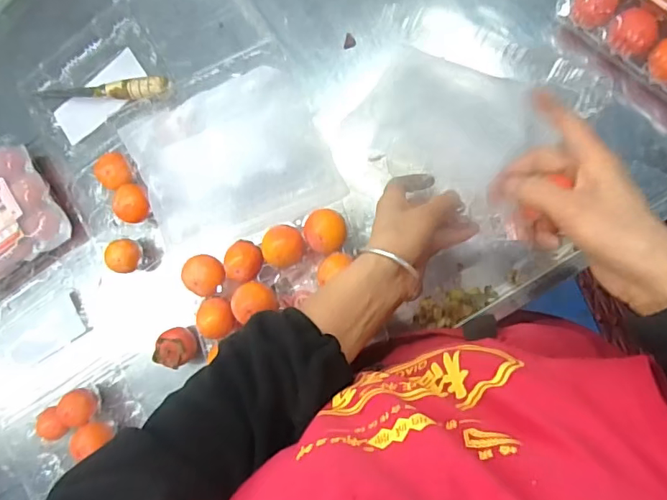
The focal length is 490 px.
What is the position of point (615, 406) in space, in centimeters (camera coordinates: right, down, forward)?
(13.2, 7.3, 23.7)

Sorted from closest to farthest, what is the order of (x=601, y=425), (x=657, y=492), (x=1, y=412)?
1. (x=657, y=492)
2. (x=601, y=425)
3. (x=1, y=412)

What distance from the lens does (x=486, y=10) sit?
55.0cm

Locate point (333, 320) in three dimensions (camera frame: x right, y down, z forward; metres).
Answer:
(0.000, 0.054, 0.379)

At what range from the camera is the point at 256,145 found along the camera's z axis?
19.43 inches

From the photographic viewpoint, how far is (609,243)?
1.047 feet

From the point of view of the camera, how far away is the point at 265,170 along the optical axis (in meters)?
0.501

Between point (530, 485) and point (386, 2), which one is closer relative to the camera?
point (530, 485)

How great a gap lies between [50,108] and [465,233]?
573mm

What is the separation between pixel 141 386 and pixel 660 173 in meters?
0.624

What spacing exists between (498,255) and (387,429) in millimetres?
340

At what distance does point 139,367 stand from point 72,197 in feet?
0.793

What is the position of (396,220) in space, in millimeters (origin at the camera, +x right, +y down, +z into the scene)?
(54, -25, 427)

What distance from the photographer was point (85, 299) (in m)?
0.636

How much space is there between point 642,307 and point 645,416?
13.6cm

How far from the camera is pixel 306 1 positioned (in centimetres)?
59.7

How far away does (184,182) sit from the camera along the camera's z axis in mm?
516

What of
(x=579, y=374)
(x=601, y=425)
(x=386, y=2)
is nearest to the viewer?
(x=601, y=425)

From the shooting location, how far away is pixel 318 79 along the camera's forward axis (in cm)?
58.4

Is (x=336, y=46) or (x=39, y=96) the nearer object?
(x=336, y=46)

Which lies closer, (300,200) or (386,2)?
(300,200)

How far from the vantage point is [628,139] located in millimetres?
523

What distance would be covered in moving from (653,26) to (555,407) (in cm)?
42.3
